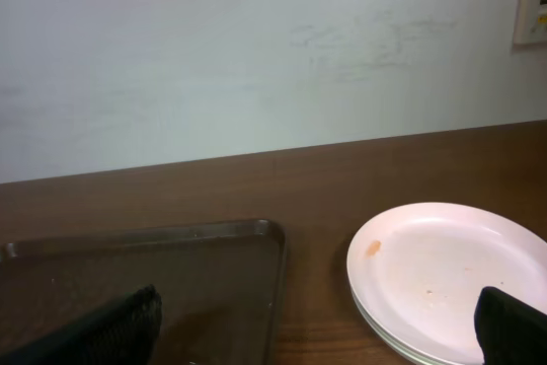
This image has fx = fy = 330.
1. How much reach is still needed along the approach axis to get level with the brown tray at (212, 265) (mm)?
220
2. Is the brown tray at (212, 265) leftwards compared to the claw? True or false?
true
